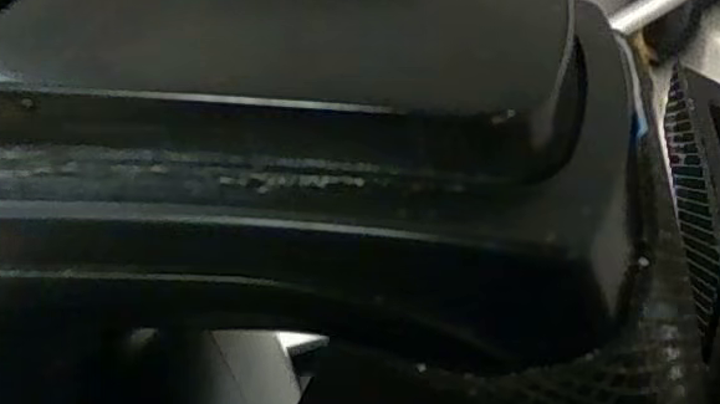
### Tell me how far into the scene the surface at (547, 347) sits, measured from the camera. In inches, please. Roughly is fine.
approximately 2 in

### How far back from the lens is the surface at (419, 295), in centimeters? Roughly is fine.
approximately 6 cm

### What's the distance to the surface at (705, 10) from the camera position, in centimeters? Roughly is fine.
approximately 43 cm

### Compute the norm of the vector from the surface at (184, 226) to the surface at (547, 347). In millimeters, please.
approximately 27 mm

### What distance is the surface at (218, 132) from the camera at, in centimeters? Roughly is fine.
approximately 6 cm

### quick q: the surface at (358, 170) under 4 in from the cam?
yes

